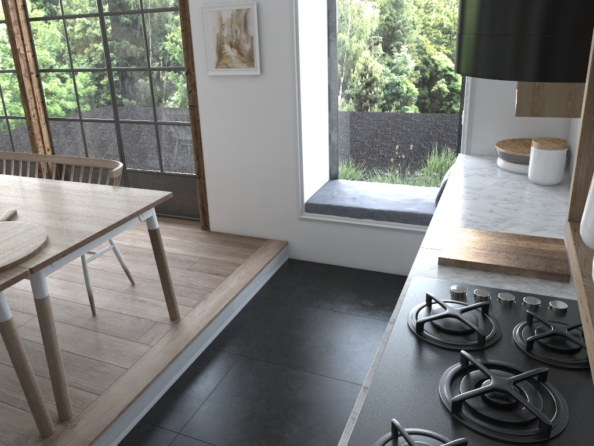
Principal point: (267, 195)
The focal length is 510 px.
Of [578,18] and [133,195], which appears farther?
[133,195]

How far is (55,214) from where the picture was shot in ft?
8.20

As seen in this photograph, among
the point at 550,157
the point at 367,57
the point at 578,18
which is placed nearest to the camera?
the point at 578,18

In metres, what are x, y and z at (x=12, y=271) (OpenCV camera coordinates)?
(-0.96, 0.29, 1.93)

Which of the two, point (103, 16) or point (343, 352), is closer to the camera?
point (343, 352)

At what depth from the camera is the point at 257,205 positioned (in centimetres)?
389

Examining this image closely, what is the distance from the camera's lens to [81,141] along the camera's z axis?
15.2ft

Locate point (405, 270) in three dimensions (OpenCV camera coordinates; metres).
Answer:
(0.96, 0.52, 3.54)

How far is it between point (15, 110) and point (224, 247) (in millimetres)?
2611

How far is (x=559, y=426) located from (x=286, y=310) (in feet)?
7.28

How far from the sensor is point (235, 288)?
324 centimetres

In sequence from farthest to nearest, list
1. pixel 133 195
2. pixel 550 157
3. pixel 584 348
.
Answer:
pixel 133 195 → pixel 550 157 → pixel 584 348

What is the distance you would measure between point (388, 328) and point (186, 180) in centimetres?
306

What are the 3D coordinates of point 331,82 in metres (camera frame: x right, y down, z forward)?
(0.49, -0.87, 3.95)

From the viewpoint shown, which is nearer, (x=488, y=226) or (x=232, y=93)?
(x=488, y=226)

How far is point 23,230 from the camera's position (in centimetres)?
227

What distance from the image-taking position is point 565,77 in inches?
30.6

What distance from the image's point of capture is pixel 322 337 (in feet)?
9.59

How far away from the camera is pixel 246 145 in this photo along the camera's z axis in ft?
12.3

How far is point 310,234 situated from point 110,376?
178 centimetres

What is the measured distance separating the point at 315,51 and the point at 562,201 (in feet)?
6.49

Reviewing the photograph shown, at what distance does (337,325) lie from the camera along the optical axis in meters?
3.03

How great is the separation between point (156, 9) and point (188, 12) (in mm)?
405
